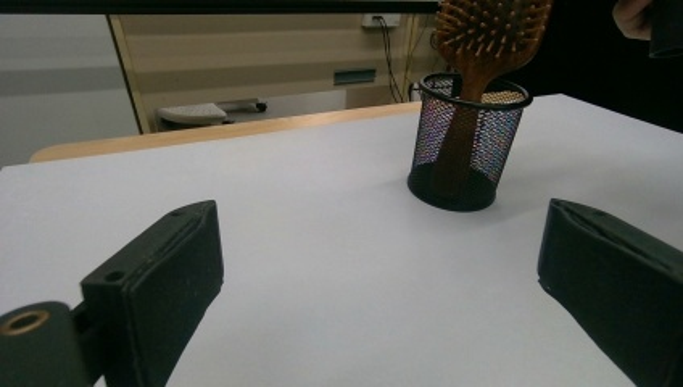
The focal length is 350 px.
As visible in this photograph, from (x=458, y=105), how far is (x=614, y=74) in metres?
0.99

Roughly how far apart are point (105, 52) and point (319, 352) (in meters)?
1.32

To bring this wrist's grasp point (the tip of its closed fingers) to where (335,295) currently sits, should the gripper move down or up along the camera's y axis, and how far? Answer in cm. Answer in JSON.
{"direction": "down", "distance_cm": 5.7}

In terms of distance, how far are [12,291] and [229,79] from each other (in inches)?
50.48

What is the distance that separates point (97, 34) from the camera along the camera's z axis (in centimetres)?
109.3

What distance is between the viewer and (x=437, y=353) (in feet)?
0.62

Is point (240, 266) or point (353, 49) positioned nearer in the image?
point (240, 266)

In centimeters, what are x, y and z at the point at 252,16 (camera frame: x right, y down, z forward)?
(-33.1, -65.0, 128.0)

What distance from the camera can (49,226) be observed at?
264mm

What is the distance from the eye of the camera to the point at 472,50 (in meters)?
0.28

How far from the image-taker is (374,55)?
157.2 cm

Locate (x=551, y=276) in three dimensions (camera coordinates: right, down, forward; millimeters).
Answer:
(54, 21, 89)

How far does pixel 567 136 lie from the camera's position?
467 mm

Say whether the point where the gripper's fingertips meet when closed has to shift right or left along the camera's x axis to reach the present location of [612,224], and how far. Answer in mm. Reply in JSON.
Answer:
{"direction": "right", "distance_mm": 50}

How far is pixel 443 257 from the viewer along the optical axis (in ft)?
0.84

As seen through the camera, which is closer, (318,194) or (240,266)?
(240,266)

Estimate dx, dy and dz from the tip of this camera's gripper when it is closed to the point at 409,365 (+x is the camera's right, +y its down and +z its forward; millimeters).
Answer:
(26, 83, 70)

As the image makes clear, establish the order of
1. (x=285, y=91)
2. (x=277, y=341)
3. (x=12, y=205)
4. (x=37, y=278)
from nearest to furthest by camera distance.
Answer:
(x=277, y=341) < (x=37, y=278) < (x=12, y=205) < (x=285, y=91)

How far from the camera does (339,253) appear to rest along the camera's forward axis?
25.4 centimetres

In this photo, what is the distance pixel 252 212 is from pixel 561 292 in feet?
0.80

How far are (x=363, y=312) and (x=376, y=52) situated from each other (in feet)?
5.03

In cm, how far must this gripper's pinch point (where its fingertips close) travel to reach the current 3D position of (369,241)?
15.7

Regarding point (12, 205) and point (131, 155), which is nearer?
point (12, 205)

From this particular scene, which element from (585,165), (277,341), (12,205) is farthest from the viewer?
(585,165)

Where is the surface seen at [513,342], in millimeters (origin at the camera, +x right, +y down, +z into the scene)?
(97, 85, 197)

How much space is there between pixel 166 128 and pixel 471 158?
191.0cm

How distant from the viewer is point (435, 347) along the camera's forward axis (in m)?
0.19
